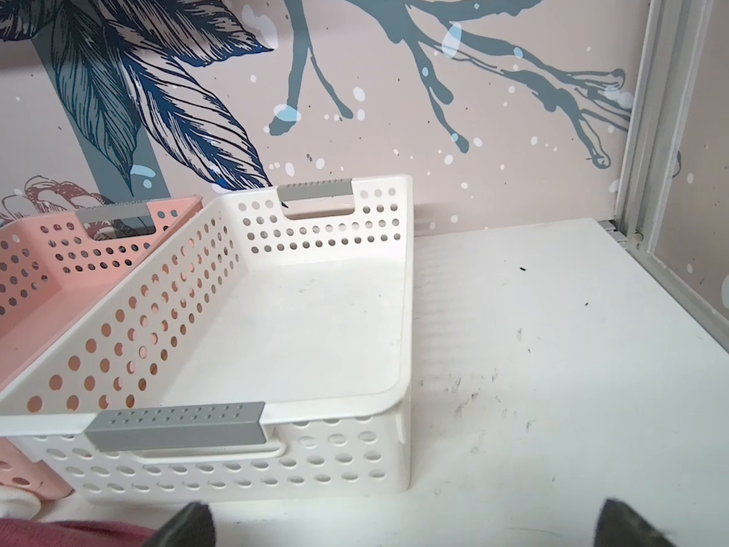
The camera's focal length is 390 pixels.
[request] Which of these two is further from the camera: the spot at pixel x=270, y=492, the spot at pixel x=338, y=306?
[reply] Looking at the spot at pixel x=270, y=492 and the spot at pixel x=338, y=306, the one further back is the spot at pixel x=338, y=306.
[request] Which of these two is further from the camera: the spot at pixel x=715, y=160, the spot at pixel x=167, y=50?
[reply] Looking at the spot at pixel x=715, y=160 and the spot at pixel x=167, y=50, the one further back is the spot at pixel x=167, y=50.
[request] Which of these two is further from the camera: the spot at pixel x=700, y=12, the spot at pixel x=556, y=181?
[reply] Looking at the spot at pixel x=700, y=12 and the spot at pixel x=556, y=181, the one further back is the spot at pixel x=556, y=181.
[request] Estimate, in the real 3D scene, the distance from the spot at pixel x=338, y=306 to the spot at pixel x=222, y=16. Report lengths in m. Round it.
[reply] The segment joining the spot at pixel x=338, y=306 and the spot at pixel x=222, y=16 has a length of 0.32 metres.
